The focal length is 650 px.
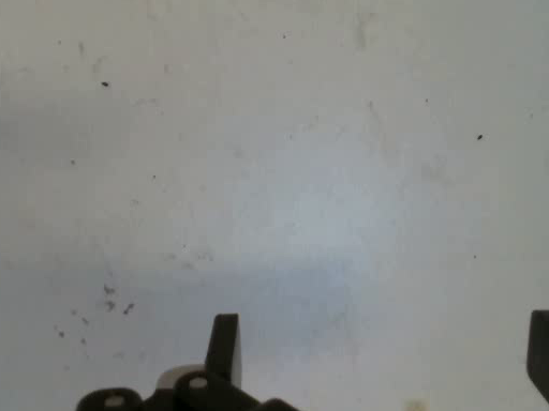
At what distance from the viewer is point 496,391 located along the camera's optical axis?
27.8 centimetres

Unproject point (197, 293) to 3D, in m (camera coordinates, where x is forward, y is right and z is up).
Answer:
(0.280, -0.033, -0.039)

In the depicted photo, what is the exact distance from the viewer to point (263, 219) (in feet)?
0.953

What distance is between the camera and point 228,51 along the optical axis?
31.1 centimetres

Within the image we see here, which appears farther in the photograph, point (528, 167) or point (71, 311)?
point (528, 167)

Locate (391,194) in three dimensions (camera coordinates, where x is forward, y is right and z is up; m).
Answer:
(0.297, 0.053, 0.005)

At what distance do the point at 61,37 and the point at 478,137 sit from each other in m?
0.201

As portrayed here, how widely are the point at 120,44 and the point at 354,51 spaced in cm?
11.1

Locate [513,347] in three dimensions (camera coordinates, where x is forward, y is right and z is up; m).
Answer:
(0.283, 0.102, -0.061)

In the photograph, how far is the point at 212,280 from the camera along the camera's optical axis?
28.2 centimetres

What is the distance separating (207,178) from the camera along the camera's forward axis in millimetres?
294

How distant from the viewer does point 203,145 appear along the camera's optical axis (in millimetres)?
298

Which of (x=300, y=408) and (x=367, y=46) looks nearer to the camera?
(x=300, y=408)

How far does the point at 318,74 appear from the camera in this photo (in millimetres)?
311

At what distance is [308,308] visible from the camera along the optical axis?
282 millimetres

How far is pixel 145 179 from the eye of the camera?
29.2 cm

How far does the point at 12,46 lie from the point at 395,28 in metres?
0.182

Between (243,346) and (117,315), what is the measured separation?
0.183 feet

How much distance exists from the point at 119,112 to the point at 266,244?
9.2 centimetres

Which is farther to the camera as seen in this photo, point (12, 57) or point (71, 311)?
point (12, 57)

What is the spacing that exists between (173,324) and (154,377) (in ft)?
0.075
